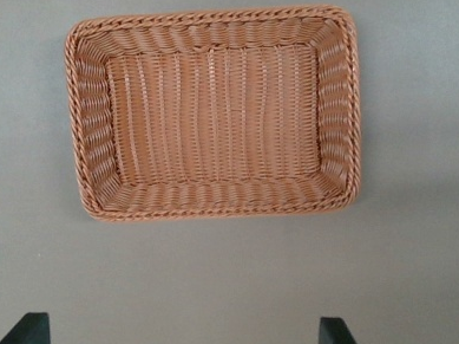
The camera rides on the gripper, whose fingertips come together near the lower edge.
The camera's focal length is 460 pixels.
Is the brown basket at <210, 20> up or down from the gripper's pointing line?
Up.
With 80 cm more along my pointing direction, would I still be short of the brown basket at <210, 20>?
Nope.
